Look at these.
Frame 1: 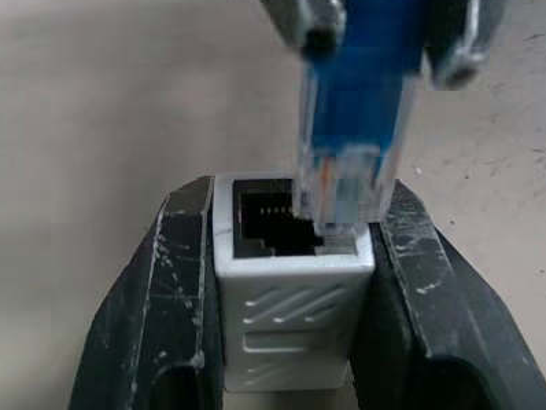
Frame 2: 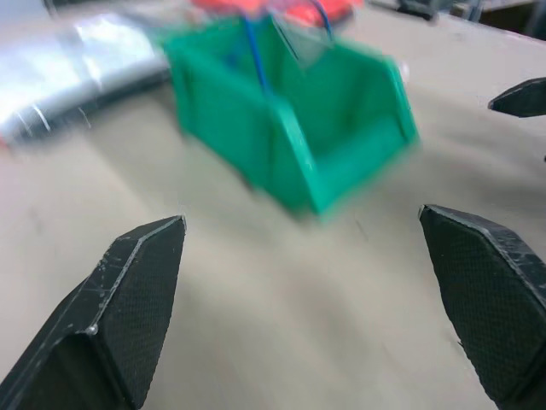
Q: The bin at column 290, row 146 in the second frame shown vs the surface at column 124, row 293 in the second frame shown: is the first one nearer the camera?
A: nope
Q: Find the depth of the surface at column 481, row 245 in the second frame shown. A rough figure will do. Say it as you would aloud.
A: three inches
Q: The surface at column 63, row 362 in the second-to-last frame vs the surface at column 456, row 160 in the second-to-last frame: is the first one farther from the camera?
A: nope
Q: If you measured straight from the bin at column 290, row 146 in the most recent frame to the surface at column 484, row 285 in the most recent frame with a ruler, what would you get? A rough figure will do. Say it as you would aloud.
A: five inches
